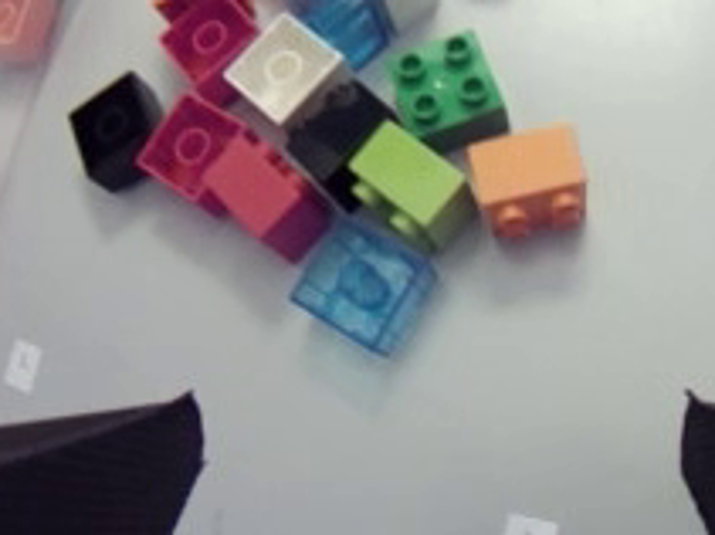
1. Depth of the spot at 269,323 from the viewer? Use centimeters. Leave out the unit.
25.9
2. Is the spot at 567,103 less than 20 cm out from the lens? Answer yes or no.
no
3. Please tell me the depth of the spot at 625,8 as seen from the camera. Use centimeters. Leave out the unit.
25.0
4. Work out how far the spot at 228,394 is from the camera's viewpoint. Use centimeters. Leave out the unit.
25.7
